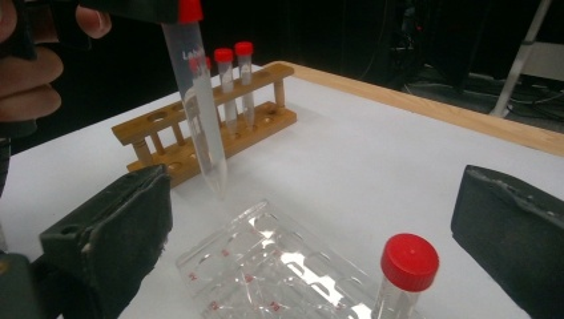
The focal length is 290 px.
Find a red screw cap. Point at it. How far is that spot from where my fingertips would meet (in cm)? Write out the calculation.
Where the fingertips would meet: at (304, 176), depth ≈ 11.2 cm
Red screw cap: at (410, 257), depth ≈ 11.4 cm
Forward = object depth - fingertip depth = 11.4 - 11.2 = 0.2 cm
Right of the fingertips ≈ 4.2 cm
Down from the fingertips ≈ 3.2 cm
Straight-line distance = √(forward² + right² + down²) = √(0.2² + 4.2² + 3.2²) = 5.3 cm
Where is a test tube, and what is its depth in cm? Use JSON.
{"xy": [244, 47], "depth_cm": 34.7}
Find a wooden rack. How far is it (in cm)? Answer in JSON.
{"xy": [274, 117], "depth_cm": 44.1}
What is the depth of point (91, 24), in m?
0.148
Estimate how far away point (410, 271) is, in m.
0.110
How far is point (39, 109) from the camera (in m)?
0.167
